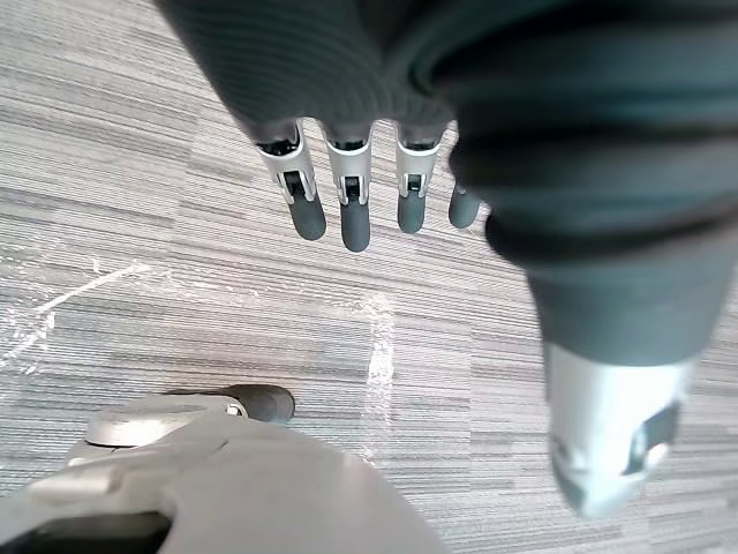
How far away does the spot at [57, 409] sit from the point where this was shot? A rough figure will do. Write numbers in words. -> Forty-four centimetres.
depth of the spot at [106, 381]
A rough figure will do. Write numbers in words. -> Forty-six centimetres.
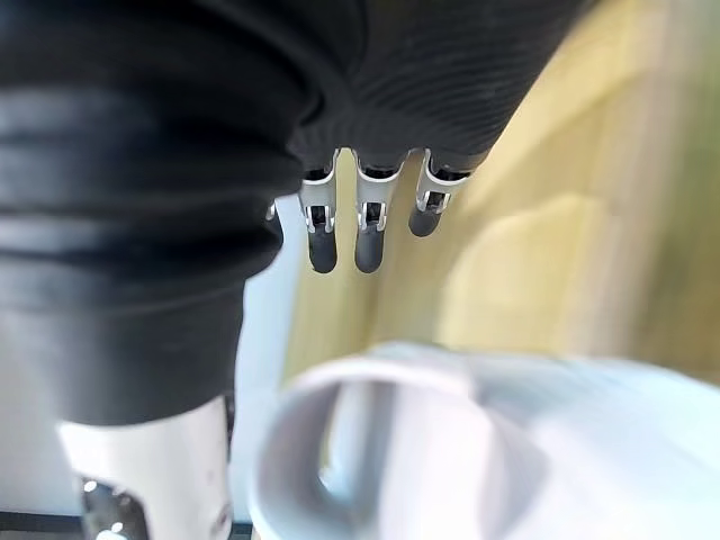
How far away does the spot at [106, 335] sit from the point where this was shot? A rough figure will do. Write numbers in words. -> Five centimetres.
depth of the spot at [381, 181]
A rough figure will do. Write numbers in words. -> Thirteen centimetres.
